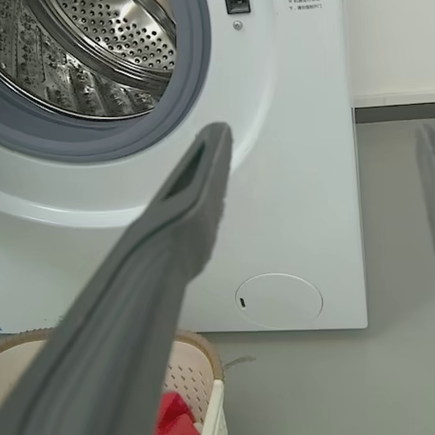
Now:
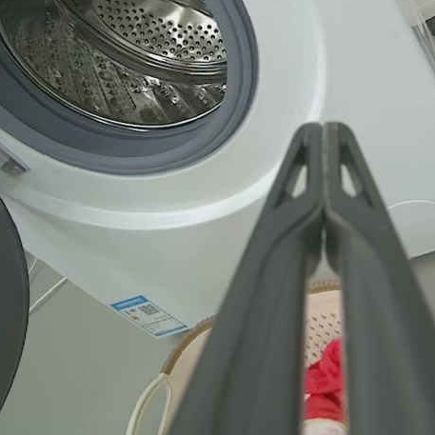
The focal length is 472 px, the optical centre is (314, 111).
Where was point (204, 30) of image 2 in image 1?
[147, 34]
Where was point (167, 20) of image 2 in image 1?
[114, 9]
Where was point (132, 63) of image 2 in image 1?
[59, 35]
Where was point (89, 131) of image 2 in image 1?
out of view
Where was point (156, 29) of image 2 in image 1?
[99, 13]
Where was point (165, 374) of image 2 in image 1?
out of view
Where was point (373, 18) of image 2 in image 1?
[323, 96]
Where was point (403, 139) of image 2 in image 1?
[304, 213]
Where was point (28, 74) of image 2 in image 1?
out of view
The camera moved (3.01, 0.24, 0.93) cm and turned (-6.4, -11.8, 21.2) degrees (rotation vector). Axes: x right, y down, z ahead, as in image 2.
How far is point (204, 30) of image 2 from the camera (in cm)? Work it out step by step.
Same point in image 1: (147, 34)
Lens distortion: small
Corrected for the turn = (147, 34) rotated by (6.4, 11.8, -21.2) degrees = (221, 32)
Parallax in x = 221 - 204 = 17 px
Pixels from centre = 221 - 314 = -93 px
Depth = (focal length × move right - pixels from centre × move ahead) / parallax = (472 × 3.01 - (-93) × 0.93) / 17 = (1420.72 - (-86.49)) / 17 = 1507.21 / 17 = 88.7 cm
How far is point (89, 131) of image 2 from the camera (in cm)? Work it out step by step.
Same point in image 1: out of view, so can't triangulate
Depth ≈ 62.1 cm
